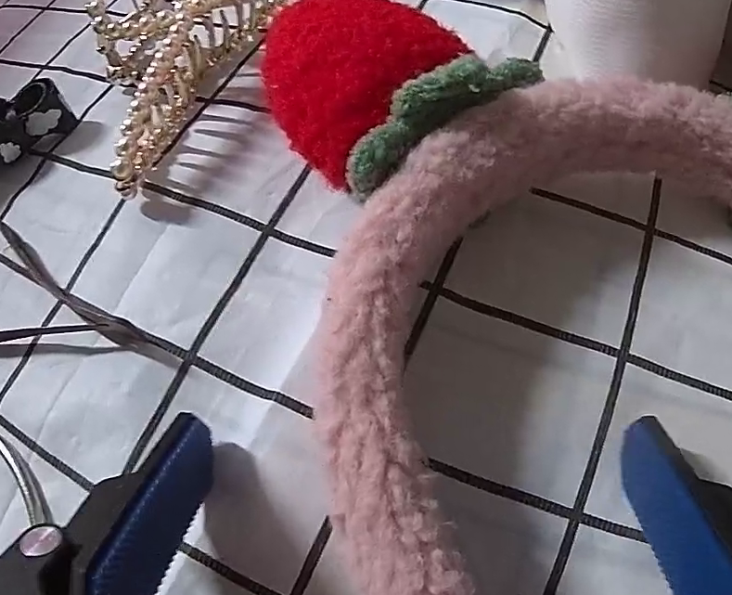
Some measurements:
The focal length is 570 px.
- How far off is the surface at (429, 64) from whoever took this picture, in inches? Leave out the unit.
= 5.0
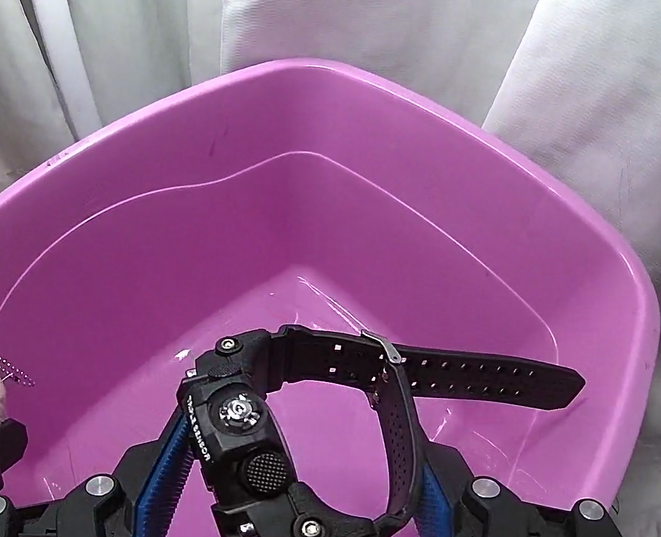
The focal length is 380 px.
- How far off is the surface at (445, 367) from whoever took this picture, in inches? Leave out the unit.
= 4.7
